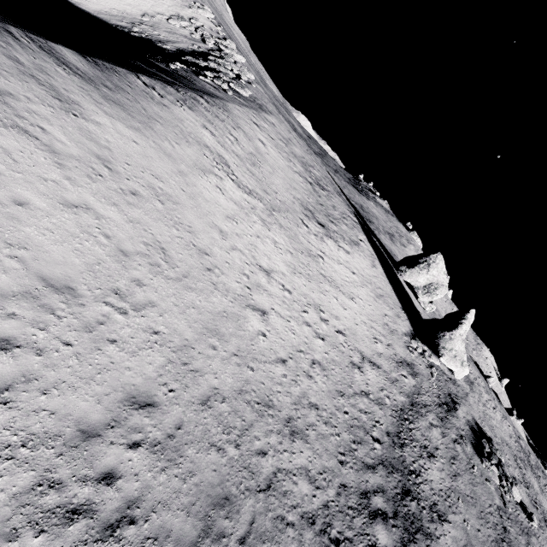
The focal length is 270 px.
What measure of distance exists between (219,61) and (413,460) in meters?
45.3

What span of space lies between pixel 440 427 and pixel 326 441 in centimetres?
1488

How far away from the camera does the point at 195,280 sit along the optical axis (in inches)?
490

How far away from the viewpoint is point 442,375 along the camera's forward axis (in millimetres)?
29078

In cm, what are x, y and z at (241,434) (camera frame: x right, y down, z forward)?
(-124, 624, 1060)

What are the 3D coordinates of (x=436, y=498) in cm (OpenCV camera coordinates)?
(1035, 1432, 1739)

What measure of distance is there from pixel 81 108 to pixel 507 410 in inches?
3623

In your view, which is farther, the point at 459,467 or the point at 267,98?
the point at 267,98

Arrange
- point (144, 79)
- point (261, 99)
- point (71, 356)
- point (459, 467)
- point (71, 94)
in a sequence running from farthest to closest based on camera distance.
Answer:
point (261, 99) > point (459, 467) > point (144, 79) > point (71, 94) > point (71, 356)

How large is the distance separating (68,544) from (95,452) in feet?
5.39

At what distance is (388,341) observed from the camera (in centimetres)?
2541

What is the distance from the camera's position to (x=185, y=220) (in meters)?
13.6

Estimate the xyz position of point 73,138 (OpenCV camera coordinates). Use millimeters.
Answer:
(-7603, -5139, 10375)

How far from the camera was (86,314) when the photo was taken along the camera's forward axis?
8180mm

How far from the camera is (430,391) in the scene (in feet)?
83.1

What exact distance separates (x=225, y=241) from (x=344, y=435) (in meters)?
12.8

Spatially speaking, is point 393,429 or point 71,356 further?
point 393,429

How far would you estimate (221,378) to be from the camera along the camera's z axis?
11.2 metres

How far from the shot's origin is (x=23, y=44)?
1070 centimetres

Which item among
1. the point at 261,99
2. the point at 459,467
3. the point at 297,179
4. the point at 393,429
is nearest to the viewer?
the point at 393,429

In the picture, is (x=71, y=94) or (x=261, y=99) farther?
(x=261, y=99)

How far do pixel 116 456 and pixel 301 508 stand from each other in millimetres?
7896

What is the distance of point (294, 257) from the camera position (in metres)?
20.9
